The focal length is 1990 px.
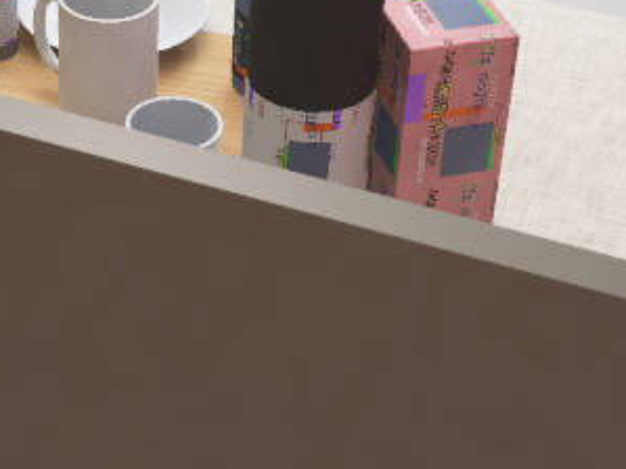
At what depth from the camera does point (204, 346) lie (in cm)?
73.0

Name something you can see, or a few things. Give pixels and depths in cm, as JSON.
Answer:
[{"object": "box", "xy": [442, 99], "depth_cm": 132.1}, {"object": "mug", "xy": [103, 49], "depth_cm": 146.9}]

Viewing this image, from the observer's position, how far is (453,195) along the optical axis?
4.514 ft

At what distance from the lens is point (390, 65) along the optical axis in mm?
1329

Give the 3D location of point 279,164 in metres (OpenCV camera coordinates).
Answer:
(-0.022, -0.047, 1.334)

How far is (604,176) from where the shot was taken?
153.5 cm

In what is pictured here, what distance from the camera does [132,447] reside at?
0.774 meters

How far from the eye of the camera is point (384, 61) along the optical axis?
1.339 metres

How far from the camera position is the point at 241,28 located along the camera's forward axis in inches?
60.88

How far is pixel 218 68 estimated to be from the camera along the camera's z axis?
1.620m

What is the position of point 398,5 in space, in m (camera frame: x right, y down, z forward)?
(0.057, -0.153, 1.331)

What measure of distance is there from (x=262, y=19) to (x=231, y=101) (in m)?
0.305
